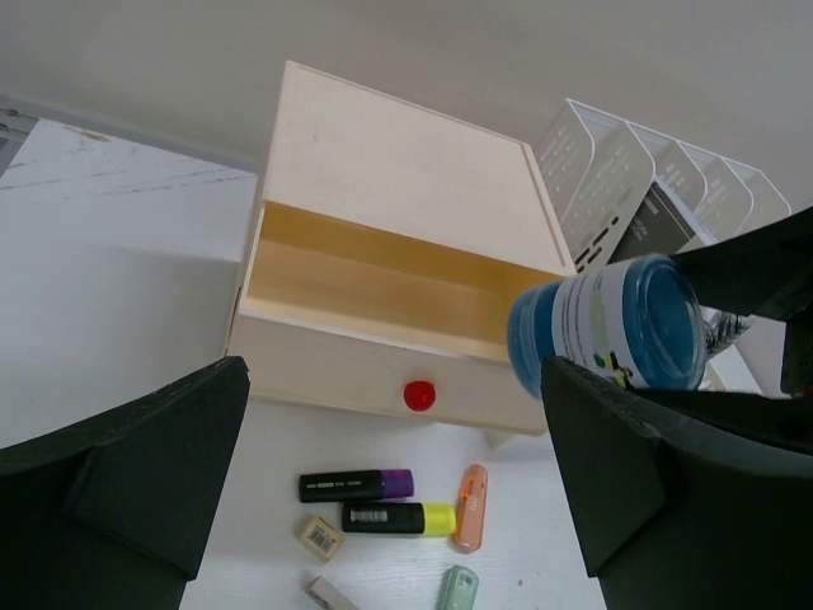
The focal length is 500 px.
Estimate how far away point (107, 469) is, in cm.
8.4
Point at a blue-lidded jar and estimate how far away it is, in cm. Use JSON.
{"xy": [625, 318], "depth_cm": 20.0}
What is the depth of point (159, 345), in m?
0.46
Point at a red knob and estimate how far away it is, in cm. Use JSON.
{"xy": [419, 393], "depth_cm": 28.7}
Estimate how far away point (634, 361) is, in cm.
19.4
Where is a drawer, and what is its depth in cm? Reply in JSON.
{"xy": [404, 225], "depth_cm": 31.8}
